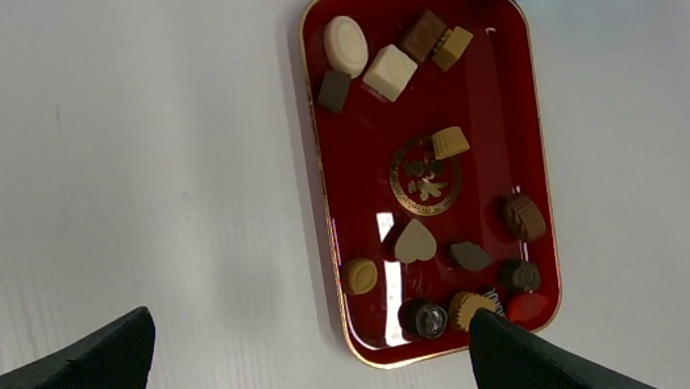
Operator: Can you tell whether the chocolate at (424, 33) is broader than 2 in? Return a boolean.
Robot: False
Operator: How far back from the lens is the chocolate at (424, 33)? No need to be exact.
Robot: Approx. 13 in
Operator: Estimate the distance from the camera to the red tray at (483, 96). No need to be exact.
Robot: Approx. 14 in
